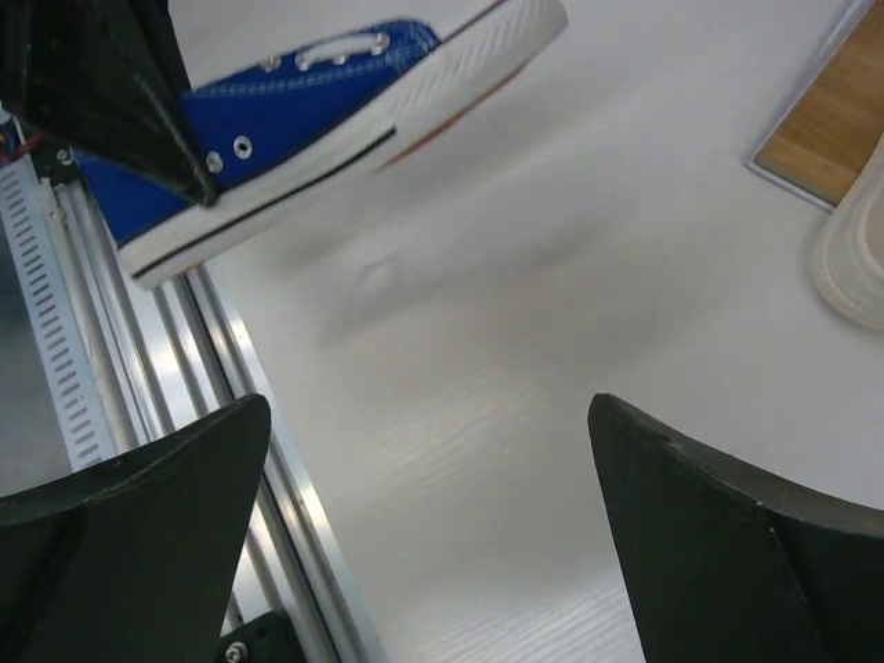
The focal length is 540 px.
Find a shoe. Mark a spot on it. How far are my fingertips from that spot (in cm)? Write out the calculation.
Where the fingertips would meet: pixel (428, 409), depth ~ 14.9 cm
Shoe: pixel (301, 123), depth ~ 23.4 cm
Ahead = object depth - fingertip depth = 23.4 - 14.9 = 8.5 cm
Right of the fingertips ~ -5.7 cm
Down from the fingertips ~ -11.2 cm
Total distance = sqrt(ahead**2 + right**2 + down**2) = sqrt(8.5**2 + (-5.7)**2 + (-11.2)**2) = 15.2 cm
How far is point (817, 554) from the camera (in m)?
0.062
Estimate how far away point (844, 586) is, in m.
0.057
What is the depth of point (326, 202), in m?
0.425
